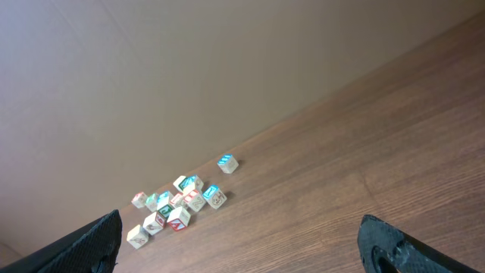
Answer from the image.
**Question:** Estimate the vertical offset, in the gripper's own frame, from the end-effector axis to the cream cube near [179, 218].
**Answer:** You'd move 26.4 cm down.

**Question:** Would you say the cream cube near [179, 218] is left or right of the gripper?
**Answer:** Going by the photo, left.

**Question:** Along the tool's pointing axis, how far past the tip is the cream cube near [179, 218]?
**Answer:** The cream cube near [179, 218] is 28.5 cm ahead.

